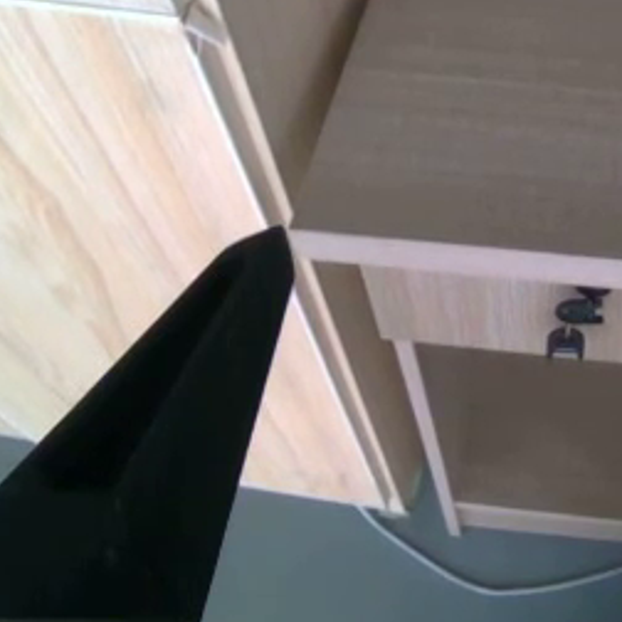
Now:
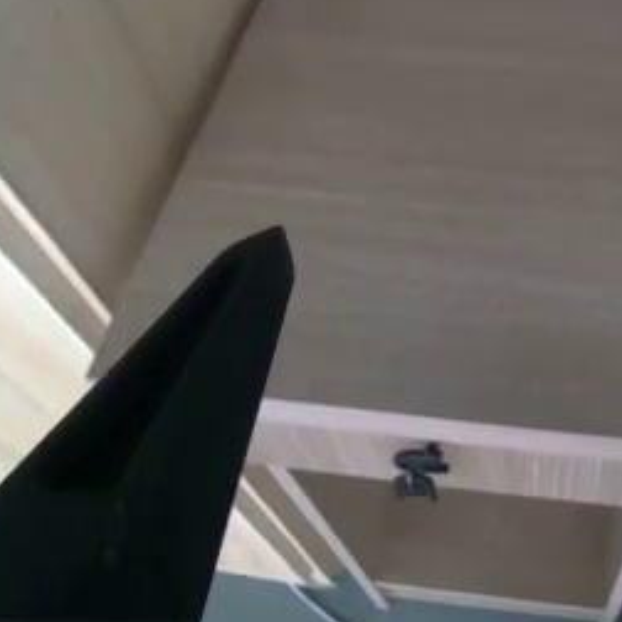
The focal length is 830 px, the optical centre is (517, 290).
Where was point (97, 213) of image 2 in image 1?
[283, 92]
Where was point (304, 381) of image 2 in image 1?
[485, 230]
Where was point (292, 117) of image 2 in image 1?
[440, 18]
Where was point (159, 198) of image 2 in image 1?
[321, 90]
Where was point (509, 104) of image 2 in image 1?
out of view
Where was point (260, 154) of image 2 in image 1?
[416, 48]
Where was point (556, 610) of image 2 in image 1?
out of view
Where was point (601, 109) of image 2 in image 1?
out of view
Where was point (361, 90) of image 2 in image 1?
out of view
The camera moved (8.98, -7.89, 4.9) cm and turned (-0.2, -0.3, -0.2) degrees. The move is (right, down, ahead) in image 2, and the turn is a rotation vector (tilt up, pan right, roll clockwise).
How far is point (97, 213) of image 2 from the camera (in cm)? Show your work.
Match in image 1: (283, 92)
Lens distortion: small
Corrected for the turn = (283, 92) rotated by (0.2, 0.3, 0.2) degrees = (288, 88)
Parallax in x = 288 - 97 = 191 px
Pixels from centre = 288 - 517 = -229 px
Depth = (focal length × move right - pixels from centre × move ahead) / parallax = (830 × 8.98 - (-229) × 4.9) / 191 = (7453.4 - (-1122.1)) / 191 = 8575.5 / 191 = 44.9 cm
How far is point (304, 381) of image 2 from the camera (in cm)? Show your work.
Match in image 1: (485, 230)
Lens distortion: small
Corrected for the turn = (485, 230) rotated by (0.2, 0.3, 0.2) degrees = (490, 227)
Parallax in x = 490 - 304 = 186 px
Pixels from centre = 490 - 517 = -27 px
Depth = (focal length × move right - pixels from centre × move ahead) / parallax = (830 × 8.98 - (-27) × 4.9) / 186 = (7453.4 - (-132.3)) / 186 = 7585.7 / 186 = 40.8 cm
